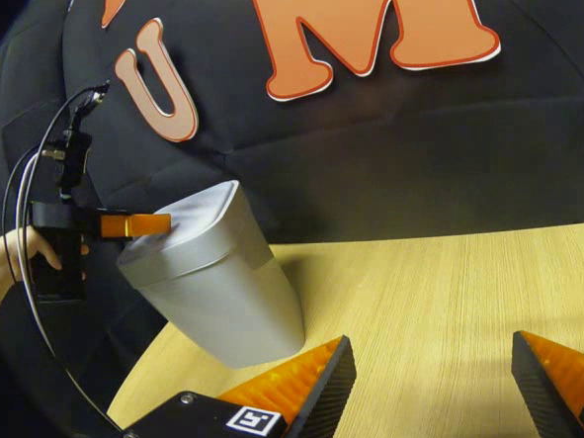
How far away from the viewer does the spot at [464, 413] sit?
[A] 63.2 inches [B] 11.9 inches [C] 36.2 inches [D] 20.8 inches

B

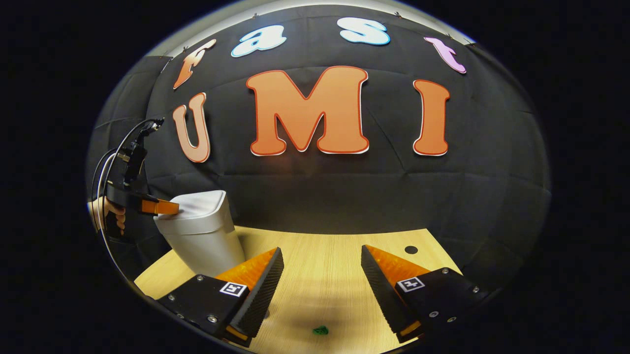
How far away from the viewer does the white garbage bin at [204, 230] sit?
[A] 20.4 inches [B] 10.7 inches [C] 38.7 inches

B

